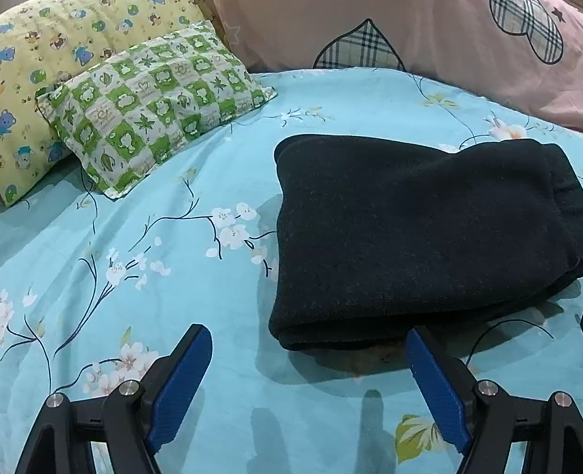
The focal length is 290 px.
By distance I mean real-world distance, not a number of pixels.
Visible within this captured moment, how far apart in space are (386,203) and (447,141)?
0.27 m

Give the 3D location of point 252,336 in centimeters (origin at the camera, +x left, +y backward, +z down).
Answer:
(2.3, -16.2, 5.7)

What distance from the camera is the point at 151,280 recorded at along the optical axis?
20.0cm

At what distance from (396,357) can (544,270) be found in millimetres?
105

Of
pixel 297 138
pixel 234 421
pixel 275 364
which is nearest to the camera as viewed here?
pixel 234 421

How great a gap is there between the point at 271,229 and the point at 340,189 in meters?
0.09

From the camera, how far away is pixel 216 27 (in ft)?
1.58

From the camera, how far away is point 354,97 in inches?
17.17

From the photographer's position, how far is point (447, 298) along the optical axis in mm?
119

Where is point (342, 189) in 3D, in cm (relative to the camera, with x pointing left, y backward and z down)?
(-2.9, -16.5, -2.7)

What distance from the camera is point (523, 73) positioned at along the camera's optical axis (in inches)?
14.63

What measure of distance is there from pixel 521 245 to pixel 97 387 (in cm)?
27.1

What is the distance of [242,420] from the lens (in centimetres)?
12.3

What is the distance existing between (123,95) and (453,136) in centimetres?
45.7

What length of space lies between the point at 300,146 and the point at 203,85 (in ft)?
0.93

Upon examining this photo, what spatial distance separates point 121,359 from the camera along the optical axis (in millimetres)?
150

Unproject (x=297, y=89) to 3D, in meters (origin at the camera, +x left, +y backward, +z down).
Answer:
(-0.008, -0.474, -0.264)

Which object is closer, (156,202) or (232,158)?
(156,202)

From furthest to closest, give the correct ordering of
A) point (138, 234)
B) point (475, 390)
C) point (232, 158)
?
1. point (232, 158)
2. point (138, 234)
3. point (475, 390)

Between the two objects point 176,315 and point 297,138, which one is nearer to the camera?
point 176,315

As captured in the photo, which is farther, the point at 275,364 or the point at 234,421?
the point at 275,364

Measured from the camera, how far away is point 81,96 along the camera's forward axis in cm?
27.8

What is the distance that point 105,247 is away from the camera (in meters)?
0.23
